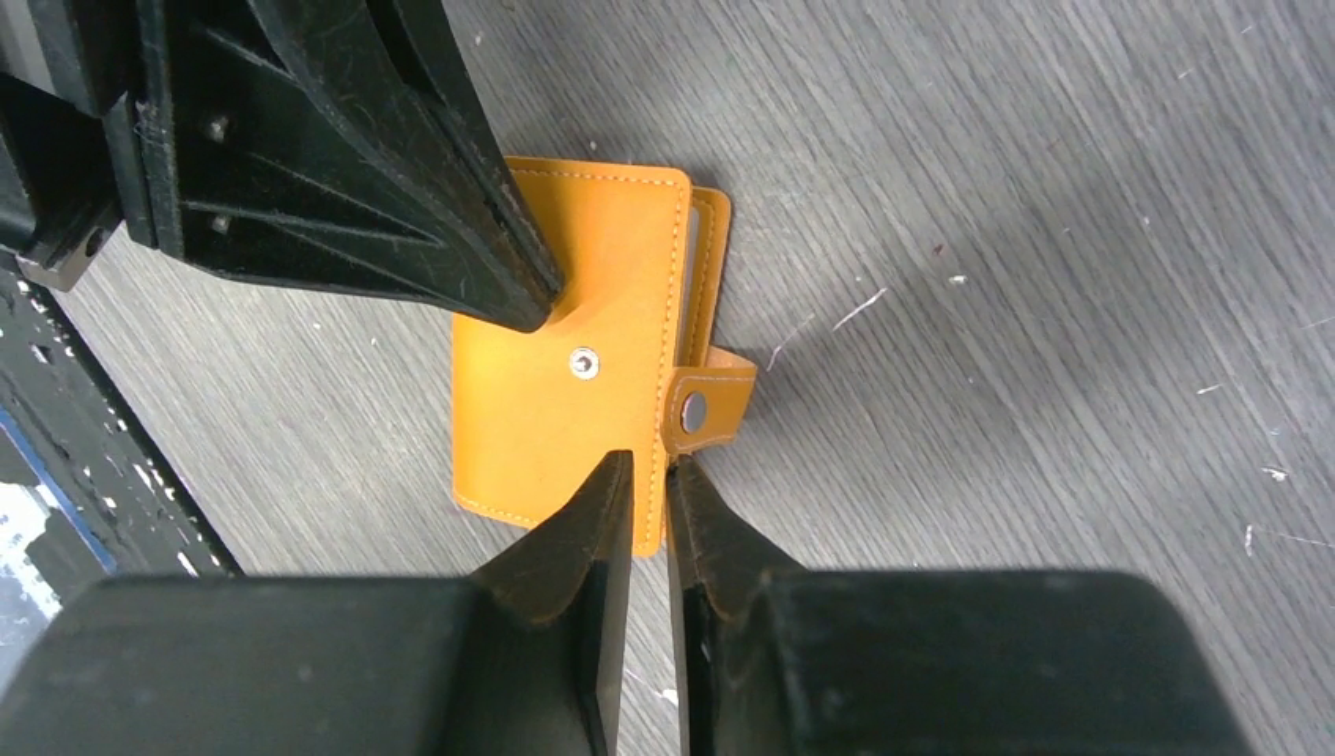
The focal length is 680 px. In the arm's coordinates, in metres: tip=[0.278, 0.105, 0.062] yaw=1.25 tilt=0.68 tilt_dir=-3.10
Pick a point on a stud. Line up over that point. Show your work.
Stud: pixel (584, 363)
Where the gripper would land: (668, 440)
Gap right in the image ≈ -0.025 m
Gap up in the image ≈ 0.016 m
Image right, in the arm's axes = (cos(yaw), sin(yaw)) = (cos(1.25), sin(1.25)) = (0.315, 0.949)
Image up, in the arm's axes = (-sin(yaw), cos(yaw)) = (-0.949, 0.315)
Move = gap right · image right + gap up · image up = -0.025 · (0.315, 0.949) + 0.016 · (-0.949, 0.315) = (-0.023, -0.019) m
Goal = tip + move = (0.278, 0.105) + (-0.023, -0.019) = (0.255, 0.086) m
Length of the move = √((-0.023)² + (-0.019)²) = 0.030 m
Lined up to begin with (within 0.02 m)? 0.030 ≥ 0.02, so no
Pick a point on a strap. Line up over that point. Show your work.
Strap: pixel (712, 405)
Where the gripper would land: (668, 440)
Gap right in the image ≈ 0.009 m
Gap up in the image ≈ 0.006 m
Image right, in the arm's axes = (cos(yaw), sin(yaw)) = (cos(1.25), sin(1.25)) = (0.315, 0.949)
Image up, in the arm's axes = (-sin(yaw), cos(yaw)) = (-0.949, 0.315)
Move = gap right · image right + gap up · image up = 0.009 · (0.315, 0.949) + 0.006 · (-0.949, 0.315) = (-0.003, 0.010) m
Goal = tip + move = (0.278, 0.105) + (-0.003, 0.010) = (0.275, 0.115) m
Length of the move = √((-0.003)² + 0.010²) = 0.010 m
Lined up to begin with (within 0.02 m)? 0.010 < 0.02, so yes
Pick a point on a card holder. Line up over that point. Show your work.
Card holder: pixel (521, 424)
Where the gripper would land: (668, 440)
Gap right in the image ≈ -0.046 m
Gap up in the image ≈ -0.004 m
Image right, in the arm's axes = (cos(yaw), sin(yaw)) = (cos(1.25), sin(1.25)) = (0.315, 0.949)
Image up, in the arm's axes = (-sin(yaw), cos(yaw)) = (-0.949, 0.315)
Move = gap right · image right + gap up · image up = -0.046 · (0.315, 0.949) + (-0.004) · (-0.949, 0.315) = (-0.011, -0.045) m
Goal = tip + move = (0.278, 0.105) + (-0.011, -0.045) = (0.267, 0.060) m
Length of the move = √((-0.011)² + (-0.045)²) = 0.046 m
Lined up to begin with (within 0.02 m)? 0.046 ≥ 0.02, so no
